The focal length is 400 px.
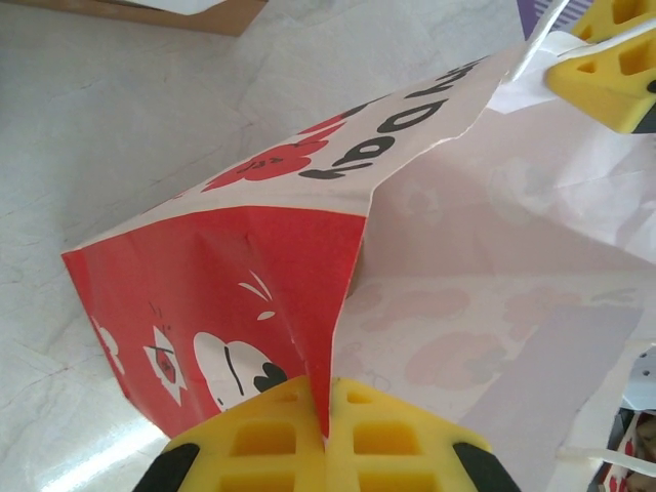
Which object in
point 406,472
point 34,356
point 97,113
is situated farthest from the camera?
point 97,113

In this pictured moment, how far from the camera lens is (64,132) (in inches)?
10.93

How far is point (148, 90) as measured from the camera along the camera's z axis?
308mm

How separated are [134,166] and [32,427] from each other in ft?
0.631

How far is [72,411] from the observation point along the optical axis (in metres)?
0.278

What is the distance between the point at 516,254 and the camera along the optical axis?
263mm

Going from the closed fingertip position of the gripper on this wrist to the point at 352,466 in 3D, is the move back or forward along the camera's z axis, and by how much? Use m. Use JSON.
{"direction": "back", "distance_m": 0.035}

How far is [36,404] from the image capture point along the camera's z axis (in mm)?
267

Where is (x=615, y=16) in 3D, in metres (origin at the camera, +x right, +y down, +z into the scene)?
(0.105, -0.083, 0.144)

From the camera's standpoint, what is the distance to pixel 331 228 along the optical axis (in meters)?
0.064

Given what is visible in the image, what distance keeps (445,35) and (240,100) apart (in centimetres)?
30.1

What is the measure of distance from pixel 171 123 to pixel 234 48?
0.090m

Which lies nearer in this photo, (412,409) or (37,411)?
(412,409)

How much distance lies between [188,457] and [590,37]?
0.183m

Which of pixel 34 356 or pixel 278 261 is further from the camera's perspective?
pixel 34 356

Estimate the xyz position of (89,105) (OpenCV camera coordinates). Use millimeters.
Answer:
(-167, -102, 286)

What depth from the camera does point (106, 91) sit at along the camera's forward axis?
0.957 ft

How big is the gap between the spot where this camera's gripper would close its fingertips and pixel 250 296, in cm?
3.0

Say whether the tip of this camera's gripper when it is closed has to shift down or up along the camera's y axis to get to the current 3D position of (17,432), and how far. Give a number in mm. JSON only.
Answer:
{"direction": "down", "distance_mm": 86}

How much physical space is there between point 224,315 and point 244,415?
0.139 feet

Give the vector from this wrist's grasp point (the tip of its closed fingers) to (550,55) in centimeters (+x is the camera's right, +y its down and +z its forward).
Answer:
(8.3, -10.6, 5.4)

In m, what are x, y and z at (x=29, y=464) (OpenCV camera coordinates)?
(-0.195, 0.144, 0.265)

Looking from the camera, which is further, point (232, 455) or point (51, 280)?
point (51, 280)

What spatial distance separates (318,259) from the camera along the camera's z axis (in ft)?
0.220

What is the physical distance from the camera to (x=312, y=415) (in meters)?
0.072

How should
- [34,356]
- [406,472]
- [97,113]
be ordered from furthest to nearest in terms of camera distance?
[97,113] > [34,356] > [406,472]

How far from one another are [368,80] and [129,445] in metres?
0.400
